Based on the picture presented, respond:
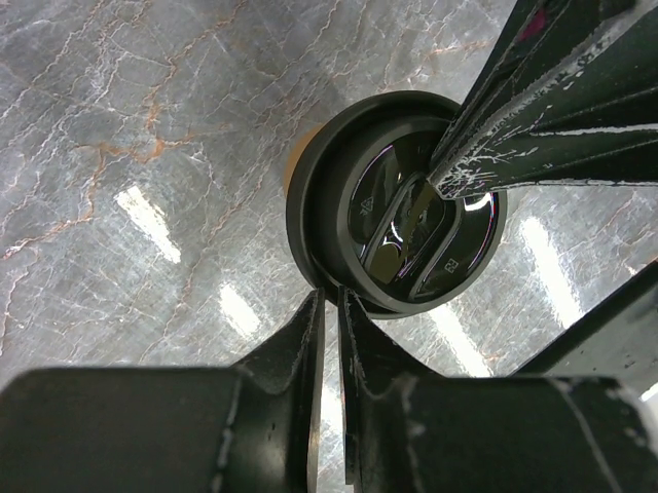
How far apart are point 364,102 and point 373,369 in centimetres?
9.4

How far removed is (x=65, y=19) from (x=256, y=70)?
8.5 cm

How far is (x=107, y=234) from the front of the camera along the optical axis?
0.211 metres

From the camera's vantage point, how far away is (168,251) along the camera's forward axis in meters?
0.223

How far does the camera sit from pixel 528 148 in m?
0.108

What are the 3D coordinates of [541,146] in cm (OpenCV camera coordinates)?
(5.5, -2.7, 10.6)

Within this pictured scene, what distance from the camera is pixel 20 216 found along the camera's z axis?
19.6 cm

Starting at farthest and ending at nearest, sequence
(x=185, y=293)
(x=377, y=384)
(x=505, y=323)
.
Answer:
(x=505, y=323) → (x=185, y=293) → (x=377, y=384)

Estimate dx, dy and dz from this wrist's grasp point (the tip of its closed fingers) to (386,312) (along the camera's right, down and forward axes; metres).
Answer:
(0.021, 0.006, 0.003)

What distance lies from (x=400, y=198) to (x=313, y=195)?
3.1 centimetres

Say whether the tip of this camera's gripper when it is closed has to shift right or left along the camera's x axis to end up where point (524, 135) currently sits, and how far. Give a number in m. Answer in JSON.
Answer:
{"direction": "right", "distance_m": 0.051}

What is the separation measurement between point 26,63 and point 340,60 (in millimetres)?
148

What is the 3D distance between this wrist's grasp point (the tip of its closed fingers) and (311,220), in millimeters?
30

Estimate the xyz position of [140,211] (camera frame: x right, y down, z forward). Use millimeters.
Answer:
(-103, -19, 212)

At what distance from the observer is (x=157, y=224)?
216 mm

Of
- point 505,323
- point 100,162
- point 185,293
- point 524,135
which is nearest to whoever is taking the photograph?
point 524,135

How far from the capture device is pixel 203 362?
0.821 ft

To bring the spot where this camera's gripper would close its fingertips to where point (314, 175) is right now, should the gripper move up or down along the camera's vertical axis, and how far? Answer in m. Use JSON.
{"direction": "up", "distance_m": 0.043}

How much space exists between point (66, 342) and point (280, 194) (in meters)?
0.145

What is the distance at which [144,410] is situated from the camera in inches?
1.26

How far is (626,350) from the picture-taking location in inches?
14.63

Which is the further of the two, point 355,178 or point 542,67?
point 355,178

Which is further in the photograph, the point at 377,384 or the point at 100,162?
the point at 100,162

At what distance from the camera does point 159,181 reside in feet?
0.689

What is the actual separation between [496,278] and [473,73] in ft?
0.476

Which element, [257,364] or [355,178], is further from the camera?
[355,178]

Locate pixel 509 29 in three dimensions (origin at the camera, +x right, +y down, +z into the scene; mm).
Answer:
(46, -57, 104)
